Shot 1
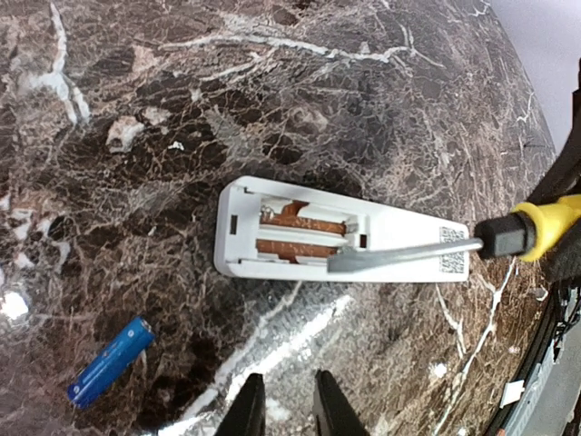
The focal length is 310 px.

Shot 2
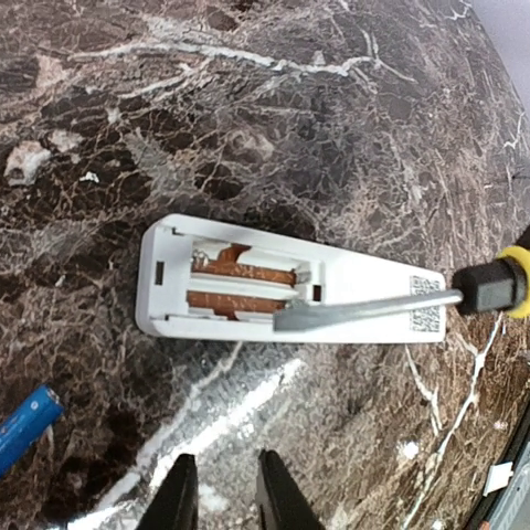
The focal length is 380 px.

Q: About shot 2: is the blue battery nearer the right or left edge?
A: Left
